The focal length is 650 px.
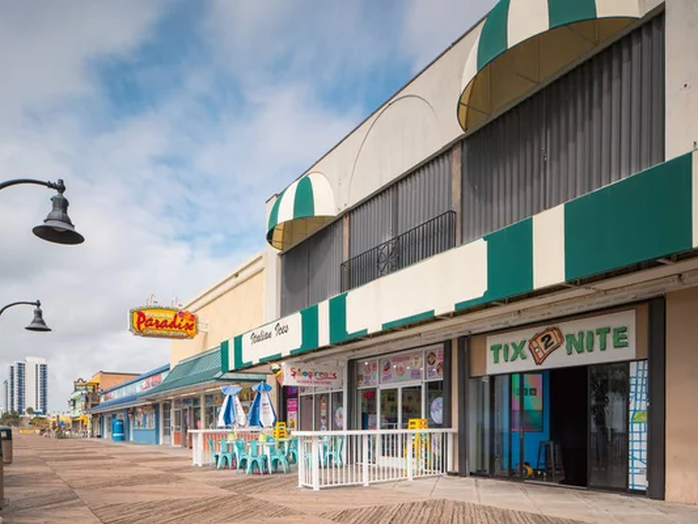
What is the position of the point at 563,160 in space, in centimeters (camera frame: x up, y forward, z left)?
(152, 978, -321)

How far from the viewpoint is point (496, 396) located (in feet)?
38.1

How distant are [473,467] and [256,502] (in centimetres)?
435

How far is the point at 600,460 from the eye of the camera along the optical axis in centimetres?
954

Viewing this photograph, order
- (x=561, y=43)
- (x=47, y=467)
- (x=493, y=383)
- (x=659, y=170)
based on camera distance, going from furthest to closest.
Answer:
(x=47, y=467) > (x=493, y=383) > (x=561, y=43) > (x=659, y=170)

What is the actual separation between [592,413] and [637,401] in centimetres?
93

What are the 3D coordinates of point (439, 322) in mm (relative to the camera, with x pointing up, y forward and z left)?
(-1050, 11277, -1557)

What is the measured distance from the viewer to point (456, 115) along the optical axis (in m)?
11.9

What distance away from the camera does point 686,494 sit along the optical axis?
8.02 meters

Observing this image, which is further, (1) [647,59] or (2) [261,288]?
(2) [261,288]

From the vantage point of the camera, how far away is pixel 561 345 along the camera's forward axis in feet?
33.6

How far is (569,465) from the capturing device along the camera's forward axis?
11888 mm

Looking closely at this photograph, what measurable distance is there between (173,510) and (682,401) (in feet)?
22.3

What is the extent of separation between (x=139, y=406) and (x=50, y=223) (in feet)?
117

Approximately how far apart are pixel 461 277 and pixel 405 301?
174cm

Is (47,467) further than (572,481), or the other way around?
(47,467)

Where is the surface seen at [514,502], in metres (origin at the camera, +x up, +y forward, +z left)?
(-3.22, 8.77, -2.21)

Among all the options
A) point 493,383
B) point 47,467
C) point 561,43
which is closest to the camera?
point 561,43

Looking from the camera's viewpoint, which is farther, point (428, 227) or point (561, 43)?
point (428, 227)

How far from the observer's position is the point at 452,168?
12.3 meters

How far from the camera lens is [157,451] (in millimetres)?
25869

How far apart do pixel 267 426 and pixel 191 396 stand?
1569 cm

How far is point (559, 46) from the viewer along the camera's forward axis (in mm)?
9749
